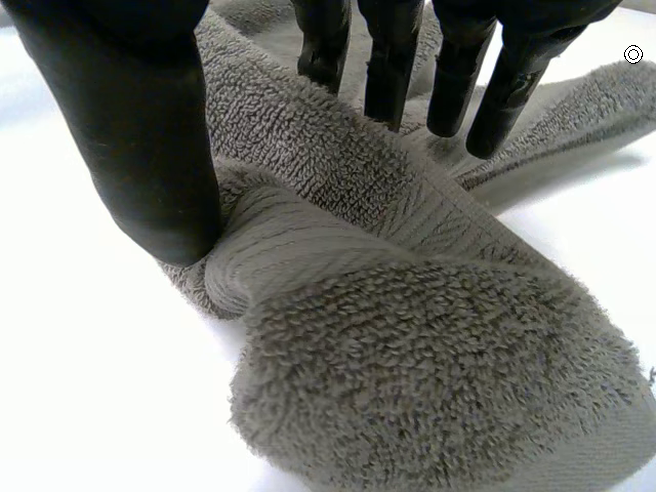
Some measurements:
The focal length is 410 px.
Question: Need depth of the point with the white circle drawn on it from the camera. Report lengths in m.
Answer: About 0.432 m from the camera.

